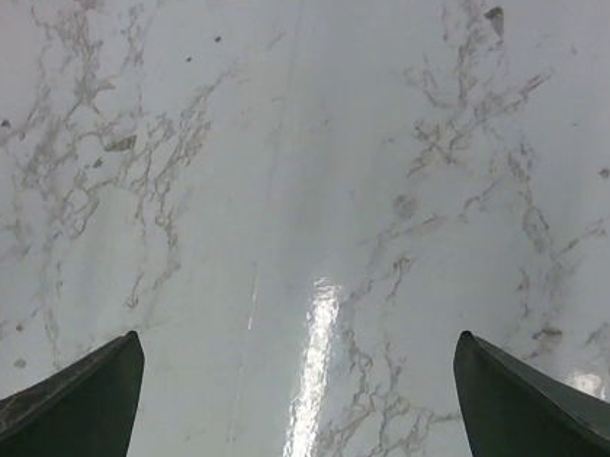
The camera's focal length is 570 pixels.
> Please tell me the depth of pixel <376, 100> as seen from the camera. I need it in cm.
around 31.8 cm
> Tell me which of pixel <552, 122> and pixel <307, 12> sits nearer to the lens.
pixel <552, 122>
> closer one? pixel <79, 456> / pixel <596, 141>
pixel <79, 456>
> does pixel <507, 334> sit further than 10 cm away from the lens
yes
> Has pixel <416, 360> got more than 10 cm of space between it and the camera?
yes
